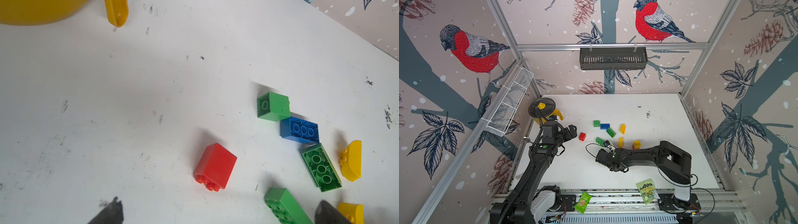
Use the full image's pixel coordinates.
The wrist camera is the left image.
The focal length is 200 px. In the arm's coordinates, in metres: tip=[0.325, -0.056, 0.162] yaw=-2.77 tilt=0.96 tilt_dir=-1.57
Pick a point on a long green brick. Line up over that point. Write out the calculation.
Long green brick: at (289, 213)
Where the gripper would land: (154, 197)
Gap right in the picture: about 0.162 m
Gap up in the picture: about -0.019 m
Picture right, in the arm's axes = (cos(yaw), sin(yaw)) = (cos(-2.77), sin(-2.77)) = (-0.932, -0.363)
Picture up, in the arm's axes = (-sin(yaw), cos(yaw)) = (0.363, -0.932)
Move = gap right * picture right + gap up * picture up = 0.162 * (-0.932, -0.363) + (-0.019) * (0.363, -0.932) = (-0.158, -0.041) m
Goal = tip + move = (0.325, -0.056) + (-0.158, -0.041) = (0.167, -0.097) m
Distance to move = sqrt((-0.158)^2 + (-0.041)^2) = 0.163 m
Lined up before the move (within 0.02 m)? 0.163 >= 0.02, so no
